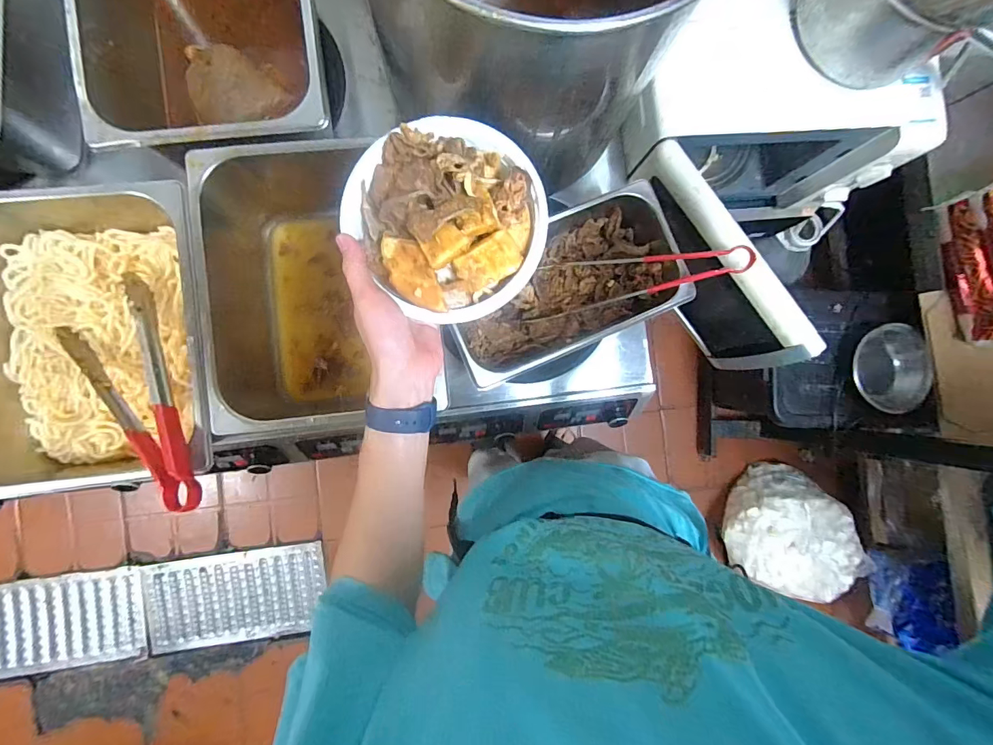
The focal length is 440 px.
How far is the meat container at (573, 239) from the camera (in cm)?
61.0
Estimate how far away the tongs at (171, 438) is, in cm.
49.2
